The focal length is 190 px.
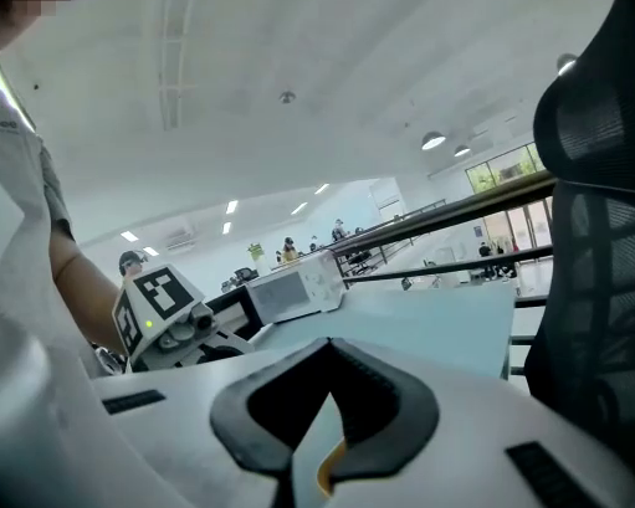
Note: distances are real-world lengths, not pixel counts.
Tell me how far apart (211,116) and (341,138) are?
2.567 m

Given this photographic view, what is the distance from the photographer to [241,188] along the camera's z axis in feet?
8.335

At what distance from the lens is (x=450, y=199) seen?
5.532 metres

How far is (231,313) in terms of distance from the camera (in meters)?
0.801

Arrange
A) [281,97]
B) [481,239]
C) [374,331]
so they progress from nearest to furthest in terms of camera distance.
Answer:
[374,331], [281,97], [481,239]

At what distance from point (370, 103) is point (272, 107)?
200.8 centimetres

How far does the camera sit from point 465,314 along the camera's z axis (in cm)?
38.6

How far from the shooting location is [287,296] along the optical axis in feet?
2.995

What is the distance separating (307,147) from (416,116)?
303.2cm

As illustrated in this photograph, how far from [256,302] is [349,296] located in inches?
18.79

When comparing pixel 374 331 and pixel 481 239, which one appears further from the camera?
pixel 481 239

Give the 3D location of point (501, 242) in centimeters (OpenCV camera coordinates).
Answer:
(643.5, -32.1, 487.7)

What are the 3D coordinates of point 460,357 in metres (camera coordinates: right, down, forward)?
(0.271, 0.204, 0.281)

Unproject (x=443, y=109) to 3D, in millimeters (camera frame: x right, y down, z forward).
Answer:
(3165, -3701, 3445)

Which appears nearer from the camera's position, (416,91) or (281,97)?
(281,97)

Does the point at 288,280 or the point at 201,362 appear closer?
the point at 201,362

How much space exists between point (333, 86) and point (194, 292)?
375.7 cm

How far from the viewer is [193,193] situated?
7.120 feet

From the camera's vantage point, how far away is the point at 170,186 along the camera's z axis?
6.615ft

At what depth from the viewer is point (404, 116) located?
11.754 ft

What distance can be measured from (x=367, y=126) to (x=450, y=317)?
4.770 metres

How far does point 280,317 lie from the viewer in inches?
36.50

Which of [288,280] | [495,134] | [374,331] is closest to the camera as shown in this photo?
[374,331]
